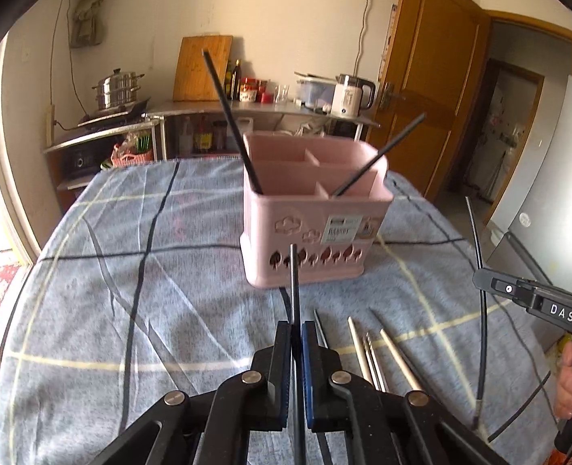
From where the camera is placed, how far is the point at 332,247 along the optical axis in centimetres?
26.1

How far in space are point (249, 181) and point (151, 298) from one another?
6.20 inches

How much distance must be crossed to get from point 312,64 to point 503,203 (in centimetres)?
239.3

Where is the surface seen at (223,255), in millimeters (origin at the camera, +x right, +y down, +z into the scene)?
(-75, 27, 294)

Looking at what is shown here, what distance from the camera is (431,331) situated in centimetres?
23.2

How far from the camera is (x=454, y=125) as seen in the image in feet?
4.449

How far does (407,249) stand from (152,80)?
1.651 meters

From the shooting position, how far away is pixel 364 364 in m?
0.198

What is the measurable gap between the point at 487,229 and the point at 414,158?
1.565 meters

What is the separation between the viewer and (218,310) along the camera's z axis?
23.0cm

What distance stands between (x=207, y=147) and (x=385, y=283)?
4.668 ft

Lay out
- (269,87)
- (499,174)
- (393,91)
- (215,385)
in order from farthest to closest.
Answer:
(499,174) → (269,87) → (393,91) → (215,385)

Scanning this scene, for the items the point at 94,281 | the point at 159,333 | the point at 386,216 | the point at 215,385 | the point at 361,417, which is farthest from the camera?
the point at 386,216

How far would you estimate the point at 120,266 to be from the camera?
25.5cm

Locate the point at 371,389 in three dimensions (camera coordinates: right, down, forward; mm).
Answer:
(28, 50, 65)

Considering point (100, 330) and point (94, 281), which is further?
point (94, 281)

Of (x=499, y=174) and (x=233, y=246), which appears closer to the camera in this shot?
(x=233, y=246)

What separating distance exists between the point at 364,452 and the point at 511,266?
1063 millimetres

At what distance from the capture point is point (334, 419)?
0.057 m

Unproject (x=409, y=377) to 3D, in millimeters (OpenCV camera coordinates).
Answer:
(119, 137, 188)

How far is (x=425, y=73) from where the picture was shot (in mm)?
1110

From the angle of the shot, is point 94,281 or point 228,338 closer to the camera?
point 228,338

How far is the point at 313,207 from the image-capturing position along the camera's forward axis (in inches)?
8.66
